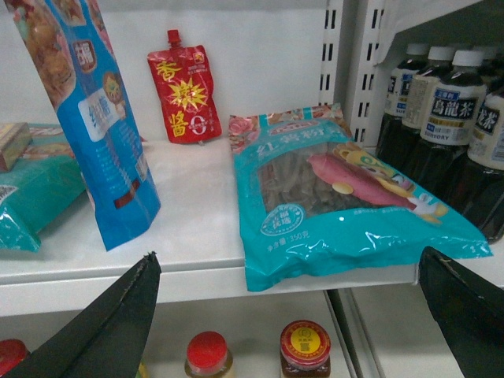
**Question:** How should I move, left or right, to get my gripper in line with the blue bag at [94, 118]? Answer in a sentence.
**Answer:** To center on the blue bag at [94, 118], the arm must translate left.

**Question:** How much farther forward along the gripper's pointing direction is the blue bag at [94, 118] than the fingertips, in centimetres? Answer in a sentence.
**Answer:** In the gripper's forward direction, the gap from the tips to the blue bag at [94, 118] measures 18.0 cm.

